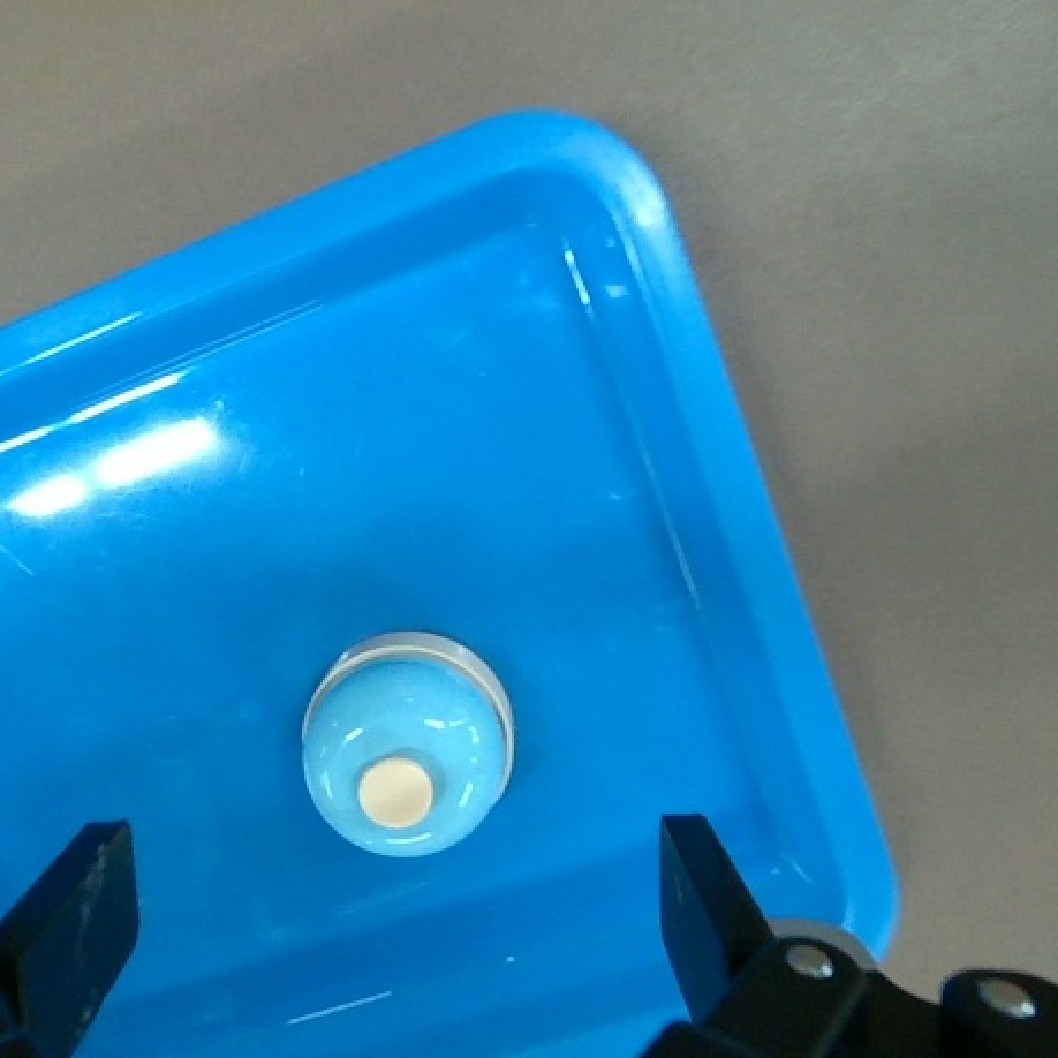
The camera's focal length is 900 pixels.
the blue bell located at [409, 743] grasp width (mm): 61
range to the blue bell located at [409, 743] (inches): 10
